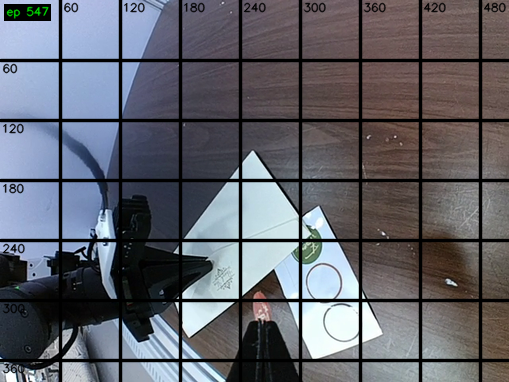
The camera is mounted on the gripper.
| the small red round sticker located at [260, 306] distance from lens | 111 millimeters |
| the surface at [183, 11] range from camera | 521 millimeters |
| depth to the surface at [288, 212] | 238 millimeters |
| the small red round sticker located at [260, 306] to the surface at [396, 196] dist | 127 millimeters |
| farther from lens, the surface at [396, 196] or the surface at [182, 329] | the surface at [182, 329] |
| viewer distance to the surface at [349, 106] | 213 millimeters |
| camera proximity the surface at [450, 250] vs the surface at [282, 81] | the surface at [450, 250] |
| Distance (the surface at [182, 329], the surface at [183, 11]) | 640 millimeters |
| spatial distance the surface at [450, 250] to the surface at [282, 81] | 223 millimeters |
